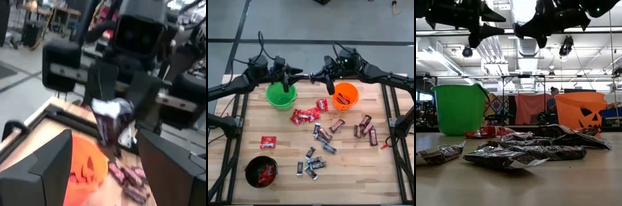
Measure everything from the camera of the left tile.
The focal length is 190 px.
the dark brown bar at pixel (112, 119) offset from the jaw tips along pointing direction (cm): 3.5
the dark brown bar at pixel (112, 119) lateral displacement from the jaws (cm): 0.8 right
